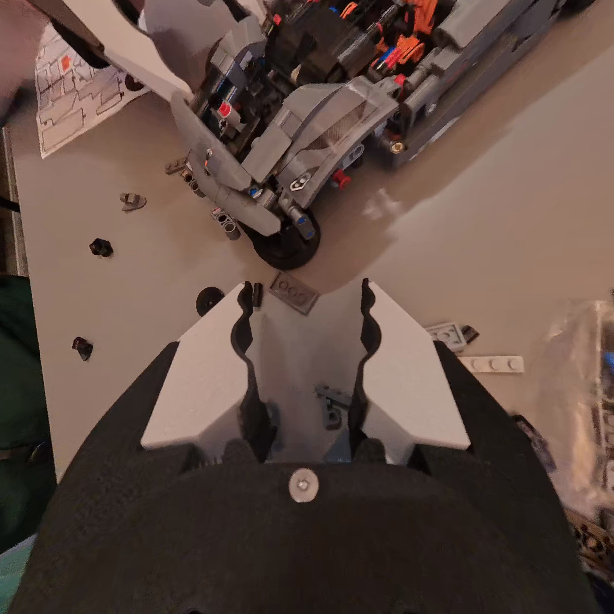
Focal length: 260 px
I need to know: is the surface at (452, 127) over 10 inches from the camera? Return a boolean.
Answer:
False
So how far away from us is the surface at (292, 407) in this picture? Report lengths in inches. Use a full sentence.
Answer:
From the lens, the surface at (292, 407) is about 6.4 inches away.
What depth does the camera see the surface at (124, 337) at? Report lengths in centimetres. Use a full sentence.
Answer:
The estimated depth of the surface at (124, 337) from the camera is 20.8 centimetres.
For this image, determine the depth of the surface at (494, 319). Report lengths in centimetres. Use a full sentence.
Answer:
The surface at (494, 319) sits 13.5 centimetres from the camera.
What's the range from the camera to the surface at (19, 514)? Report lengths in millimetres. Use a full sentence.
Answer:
The surface at (19, 514) lies at roughly 269 millimetres from the camera.
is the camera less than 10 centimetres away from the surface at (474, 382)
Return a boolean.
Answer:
True
